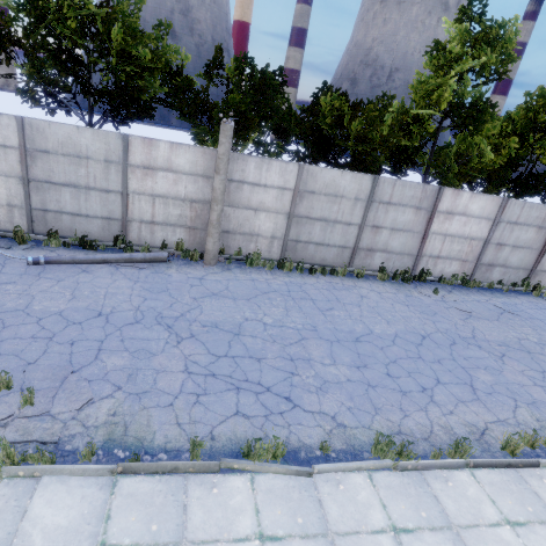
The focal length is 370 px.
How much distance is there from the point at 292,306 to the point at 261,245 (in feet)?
12.4

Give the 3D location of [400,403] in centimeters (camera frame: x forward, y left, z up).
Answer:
(796, -274, -284)

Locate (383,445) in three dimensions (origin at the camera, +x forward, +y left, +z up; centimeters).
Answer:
(638, -191, -302)

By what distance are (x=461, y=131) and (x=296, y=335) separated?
41.9 ft

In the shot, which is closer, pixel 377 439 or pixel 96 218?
pixel 377 439

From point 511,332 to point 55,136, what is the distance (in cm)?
1606

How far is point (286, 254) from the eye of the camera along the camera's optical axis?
14600 millimetres

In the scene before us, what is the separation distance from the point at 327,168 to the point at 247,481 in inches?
427

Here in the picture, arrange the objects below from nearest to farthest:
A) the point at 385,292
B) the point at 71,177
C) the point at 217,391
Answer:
1. the point at 217,391
2. the point at 71,177
3. the point at 385,292

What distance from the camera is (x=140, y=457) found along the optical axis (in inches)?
218

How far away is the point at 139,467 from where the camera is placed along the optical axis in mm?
5254

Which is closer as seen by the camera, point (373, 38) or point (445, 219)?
point (445, 219)

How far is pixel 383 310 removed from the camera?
12.3 m

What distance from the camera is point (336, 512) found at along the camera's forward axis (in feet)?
17.5

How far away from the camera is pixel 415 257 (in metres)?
15.8

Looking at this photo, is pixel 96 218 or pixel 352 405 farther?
pixel 96 218

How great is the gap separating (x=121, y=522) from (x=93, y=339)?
14.1 feet

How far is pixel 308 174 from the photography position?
1350cm

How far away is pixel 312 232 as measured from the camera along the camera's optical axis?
47.3ft

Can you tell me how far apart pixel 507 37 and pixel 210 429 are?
56.2 ft

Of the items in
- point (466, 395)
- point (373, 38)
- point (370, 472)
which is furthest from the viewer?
point (373, 38)

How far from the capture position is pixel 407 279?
1505cm

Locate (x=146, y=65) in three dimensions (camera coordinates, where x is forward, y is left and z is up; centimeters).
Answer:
(1555, 521, 848)
